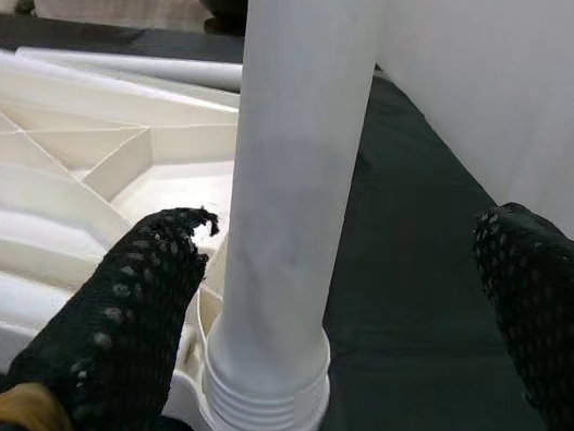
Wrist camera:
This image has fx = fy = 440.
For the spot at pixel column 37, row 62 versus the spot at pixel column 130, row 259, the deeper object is the spot at pixel column 37, row 62.
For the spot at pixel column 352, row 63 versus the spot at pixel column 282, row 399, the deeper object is the spot at pixel column 282, row 399.
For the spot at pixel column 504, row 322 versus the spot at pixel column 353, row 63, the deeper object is the spot at pixel column 353, row 63.
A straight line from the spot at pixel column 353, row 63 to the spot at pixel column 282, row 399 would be 0.127 m long.
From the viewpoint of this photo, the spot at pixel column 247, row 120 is 0.140 m away.
